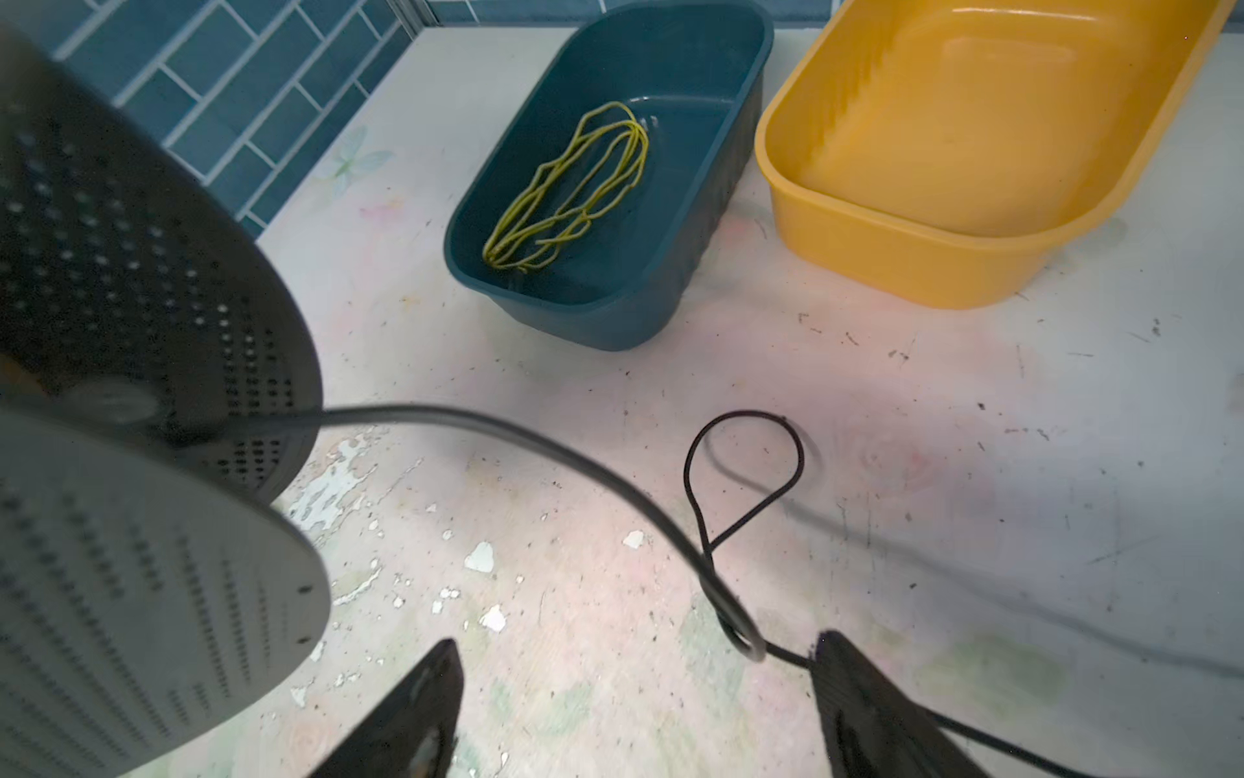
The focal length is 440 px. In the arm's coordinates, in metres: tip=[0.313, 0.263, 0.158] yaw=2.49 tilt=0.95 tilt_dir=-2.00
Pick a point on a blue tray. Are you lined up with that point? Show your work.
Blue tray: pixel (667, 58)
Where the gripper would land if lowered vertically: (716, 644)
Offset right in the picture ≈ 0.003 m
Offset up in the picture ≈ 0.385 m
Picture right, in the arm's axes = (cos(yaw), sin(yaw)) = (cos(2.49), sin(2.49)) = (-0.795, 0.606)
Picture up, in the arm's axes = (-sin(yaw), cos(yaw)) = (-0.606, -0.795)
Move = offset right × picture right + offset up × picture up = 0.003 × (-0.795, 0.606) + 0.385 × (-0.606, -0.795) = (-0.236, -0.304) m
Goal = tip + move = (0.313, 0.263) + (-0.236, -0.304) = (0.077, -0.041) m
Distance to move = √((-0.236)² + (-0.304)²) = 0.385 m
Lined up (within 0.02 m)? 0.385 ≥ 0.02, so no
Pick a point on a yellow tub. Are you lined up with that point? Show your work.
Yellow tub: pixel (961, 131)
Where the gripper would land if lowered vertically: (716, 644)
Offset right in the picture ≈ 0.181 m
Offset up in the picture ≈ 0.272 m
Picture right, in the arm's axes = (cos(yaw), sin(yaw)) = (cos(2.49), sin(2.49)) = (-0.795, 0.606)
Picture up, in the arm's axes = (-sin(yaw), cos(yaw)) = (-0.606, -0.795)
Move = offset right × picture right + offset up × picture up = 0.181 × (-0.795, 0.606) + 0.272 × (-0.606, -0.795) = (-0.309, -0.107) m
Goal = tip + move = (0.313, 0.263) + (-0.309, -0.107) = (0.004, 0.156) m
Distance to move = √((-0.309)² + (-0.107)²) = 0.327 m
Lined up (within 0.02 m)? 0.327 ≥ 0.02, so no
